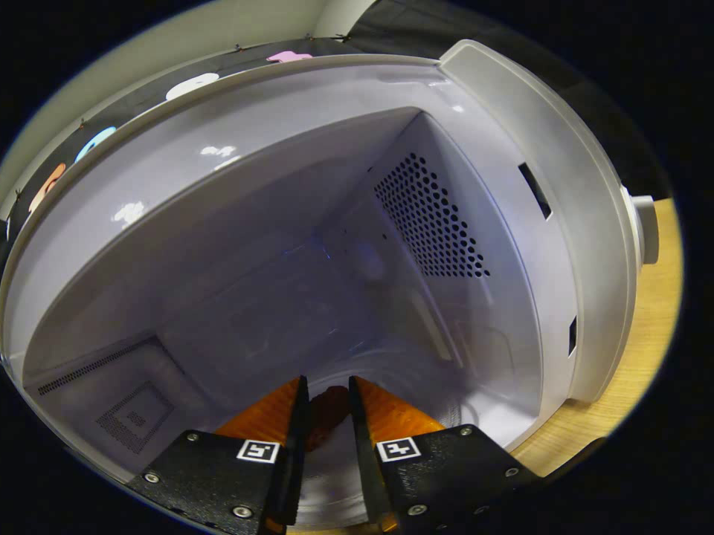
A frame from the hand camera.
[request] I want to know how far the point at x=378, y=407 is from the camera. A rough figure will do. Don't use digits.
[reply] nine centimetres
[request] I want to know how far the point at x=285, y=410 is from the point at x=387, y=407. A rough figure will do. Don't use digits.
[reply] five centimetres
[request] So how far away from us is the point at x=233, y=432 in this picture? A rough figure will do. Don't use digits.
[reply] six centimetres
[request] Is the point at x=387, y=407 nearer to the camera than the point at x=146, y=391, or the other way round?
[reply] the point at x=387, y=407
